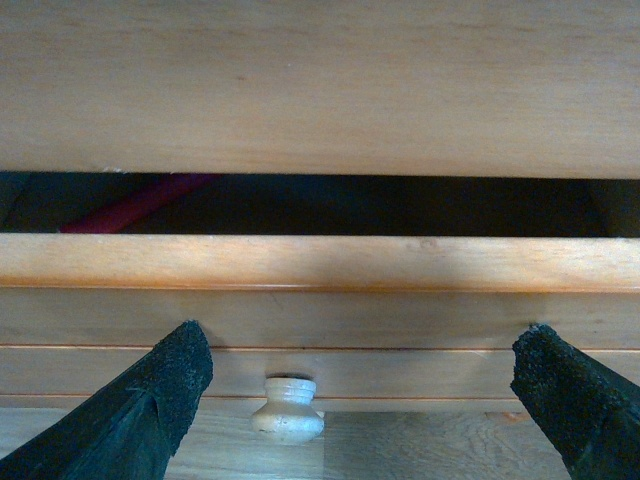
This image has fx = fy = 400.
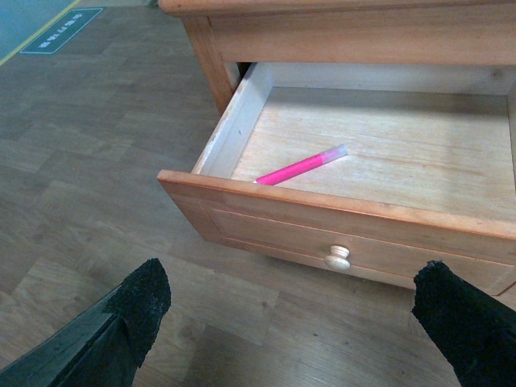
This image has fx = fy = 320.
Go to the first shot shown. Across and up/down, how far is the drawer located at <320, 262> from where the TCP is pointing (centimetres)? Left by 0.8 centimetres / up by 2.8 centimetres
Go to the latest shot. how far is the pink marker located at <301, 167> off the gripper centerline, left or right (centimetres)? Right by 4.7 centimetres
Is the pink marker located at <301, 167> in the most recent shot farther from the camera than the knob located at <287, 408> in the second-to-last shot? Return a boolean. True
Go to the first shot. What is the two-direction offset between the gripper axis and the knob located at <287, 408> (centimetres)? Left by 1.8 centimetres / down by 3.1 centimetres
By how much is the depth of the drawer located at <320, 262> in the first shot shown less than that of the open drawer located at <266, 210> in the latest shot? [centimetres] 22.7 centimetres
